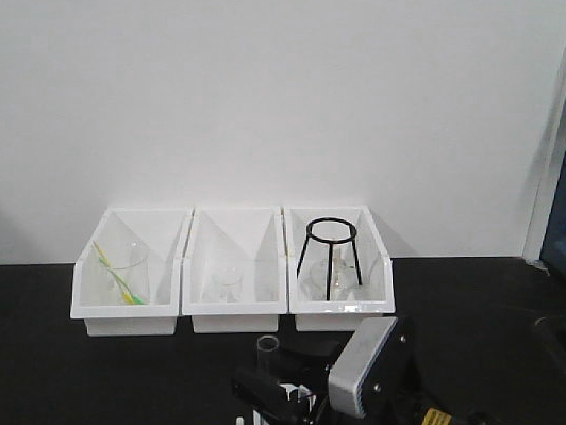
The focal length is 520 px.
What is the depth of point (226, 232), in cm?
95.9
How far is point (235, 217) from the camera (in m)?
0.947
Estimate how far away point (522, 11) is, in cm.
82.8
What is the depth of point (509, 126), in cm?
91.0
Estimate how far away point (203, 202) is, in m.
0.946
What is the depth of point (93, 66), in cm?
84.6
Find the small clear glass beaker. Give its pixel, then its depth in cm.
(230, 279), 91.7 cm
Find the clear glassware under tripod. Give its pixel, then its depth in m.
(312, 280), 0.920 m
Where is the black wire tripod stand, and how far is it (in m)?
(332, 231), 0.957 m
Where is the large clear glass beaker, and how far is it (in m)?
(127, 262), 0.957 m
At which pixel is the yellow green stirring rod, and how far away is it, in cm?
(130, 296), 86.2 cm
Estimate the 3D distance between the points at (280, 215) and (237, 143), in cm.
14.7
